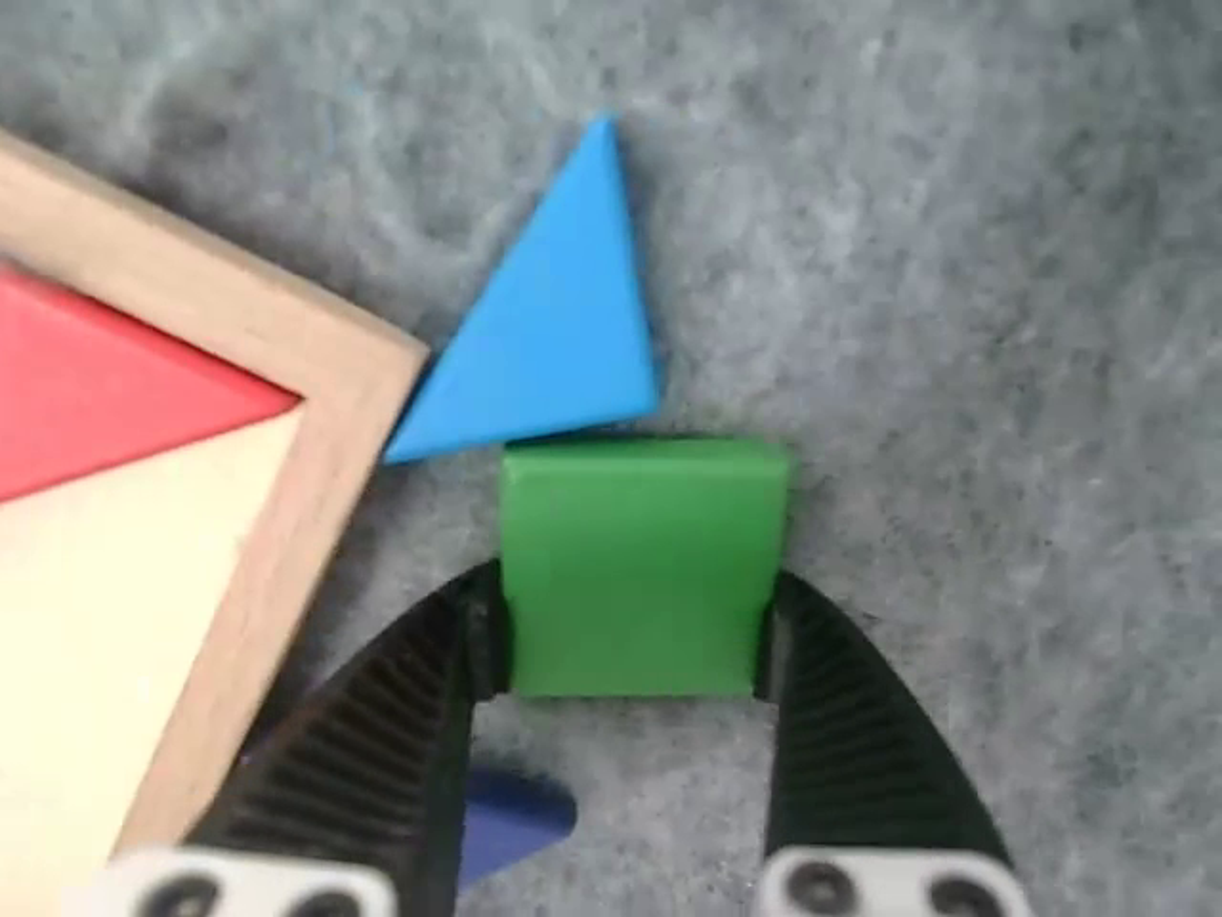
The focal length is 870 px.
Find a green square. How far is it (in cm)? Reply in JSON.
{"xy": [646, 564], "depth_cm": 11.0}
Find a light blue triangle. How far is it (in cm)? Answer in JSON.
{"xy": [545, 337], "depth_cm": 10.3}
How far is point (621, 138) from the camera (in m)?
0.103
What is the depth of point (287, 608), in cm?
10.8
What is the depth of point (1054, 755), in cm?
13.6
